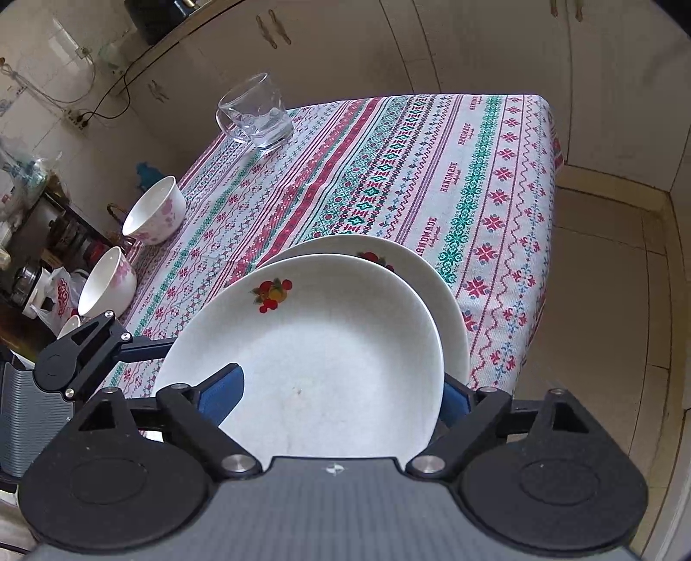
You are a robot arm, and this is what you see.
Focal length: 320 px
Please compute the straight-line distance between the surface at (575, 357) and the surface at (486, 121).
60 cm
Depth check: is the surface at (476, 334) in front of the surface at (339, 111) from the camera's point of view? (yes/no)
yes
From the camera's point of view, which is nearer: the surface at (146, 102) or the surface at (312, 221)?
the surface at (312, 221)
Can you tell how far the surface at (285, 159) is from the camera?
37 cm
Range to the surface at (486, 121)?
26 cm
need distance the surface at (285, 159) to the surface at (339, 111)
10 cm
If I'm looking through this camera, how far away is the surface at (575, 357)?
57 cm
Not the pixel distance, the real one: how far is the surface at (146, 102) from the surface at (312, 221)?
171 cm
